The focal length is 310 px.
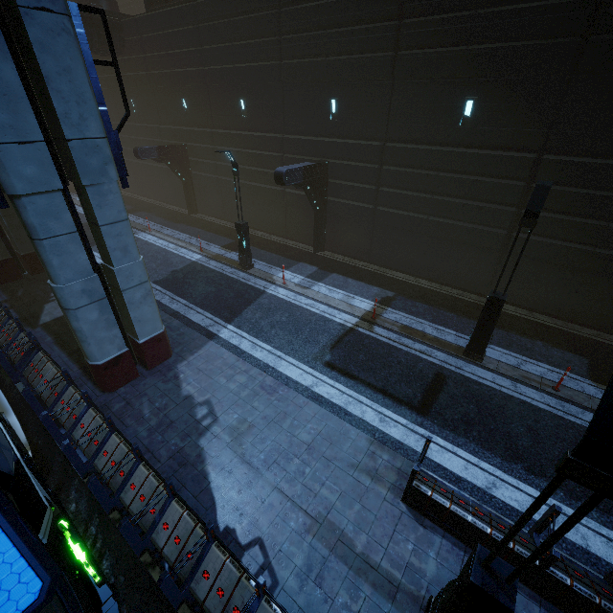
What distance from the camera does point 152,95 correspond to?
22000mm

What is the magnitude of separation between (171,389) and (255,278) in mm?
7451

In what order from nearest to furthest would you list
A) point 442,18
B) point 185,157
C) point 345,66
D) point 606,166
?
point 606,166
point 442,18
point 345,66
point 185,157

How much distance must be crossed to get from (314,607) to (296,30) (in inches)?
782

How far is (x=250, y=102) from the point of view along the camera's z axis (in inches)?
682

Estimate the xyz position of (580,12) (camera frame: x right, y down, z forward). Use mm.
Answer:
(8030, -8590, 8969)

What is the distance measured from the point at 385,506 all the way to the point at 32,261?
59.9 feet

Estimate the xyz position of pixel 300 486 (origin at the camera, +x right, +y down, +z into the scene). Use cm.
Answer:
(-14, 409, 697)

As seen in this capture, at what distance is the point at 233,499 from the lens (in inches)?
264

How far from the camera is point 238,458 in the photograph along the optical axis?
24.6 ft

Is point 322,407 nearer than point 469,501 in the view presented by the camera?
No

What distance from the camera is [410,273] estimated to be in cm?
1606

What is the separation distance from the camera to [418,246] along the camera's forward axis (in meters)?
15.1

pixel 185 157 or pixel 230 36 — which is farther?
pixel 185 157

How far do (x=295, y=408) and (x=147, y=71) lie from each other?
25263 millimetres

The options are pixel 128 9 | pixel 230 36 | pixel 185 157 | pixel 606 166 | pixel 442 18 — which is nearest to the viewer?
pixel 606 166

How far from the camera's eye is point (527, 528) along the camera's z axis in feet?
20.8

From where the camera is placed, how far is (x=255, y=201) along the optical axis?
20.4 m

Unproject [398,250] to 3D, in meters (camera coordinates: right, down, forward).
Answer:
(4.76, -2.89, 15.79)

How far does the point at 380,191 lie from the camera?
48.6 feet

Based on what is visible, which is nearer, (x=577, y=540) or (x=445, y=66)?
(x=577, y=540)

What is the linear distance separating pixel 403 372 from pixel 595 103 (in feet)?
34.2

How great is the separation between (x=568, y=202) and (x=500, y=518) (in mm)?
10710
